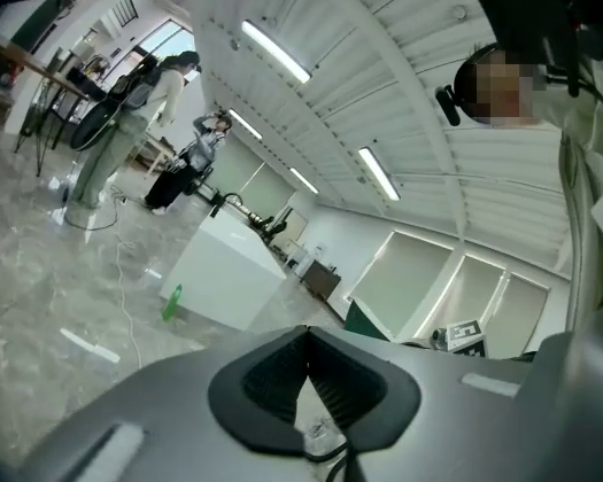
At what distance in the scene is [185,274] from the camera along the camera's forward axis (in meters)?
0.98

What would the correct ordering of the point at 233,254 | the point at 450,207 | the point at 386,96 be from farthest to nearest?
the point at 450,207 → the point at 386,96 → the point at 233,254

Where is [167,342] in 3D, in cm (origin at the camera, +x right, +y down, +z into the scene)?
(-71.6, 53.4, 70.6)

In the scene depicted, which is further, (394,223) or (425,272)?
(394,223)

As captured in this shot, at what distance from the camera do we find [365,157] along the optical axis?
2.45 metres

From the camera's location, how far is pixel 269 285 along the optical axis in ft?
4.07

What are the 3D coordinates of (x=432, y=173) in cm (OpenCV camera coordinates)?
(189.1, -99.0, 205.6)

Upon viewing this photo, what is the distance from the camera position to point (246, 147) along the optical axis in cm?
437.0

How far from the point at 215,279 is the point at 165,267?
1.929 ft

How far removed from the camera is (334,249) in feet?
15.38

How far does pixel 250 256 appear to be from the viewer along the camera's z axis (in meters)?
1.20

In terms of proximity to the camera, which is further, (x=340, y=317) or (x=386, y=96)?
(x=340, y=317)

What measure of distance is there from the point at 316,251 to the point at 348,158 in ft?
8.10

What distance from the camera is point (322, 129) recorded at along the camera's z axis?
2.90 meters

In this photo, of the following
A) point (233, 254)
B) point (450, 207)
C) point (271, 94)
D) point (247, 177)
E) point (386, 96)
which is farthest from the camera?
point (247, 177)

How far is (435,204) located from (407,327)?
227.4 cm

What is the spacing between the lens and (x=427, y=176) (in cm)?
215.8

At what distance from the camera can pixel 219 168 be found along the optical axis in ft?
14.23

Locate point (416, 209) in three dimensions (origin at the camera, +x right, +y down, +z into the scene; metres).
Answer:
(2.392, -0.671, 3.179)

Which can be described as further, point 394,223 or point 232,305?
point 394,223

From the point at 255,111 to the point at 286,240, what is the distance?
138.59 inches

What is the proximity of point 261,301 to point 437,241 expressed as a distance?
3.53 metres

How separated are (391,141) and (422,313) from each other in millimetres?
2897
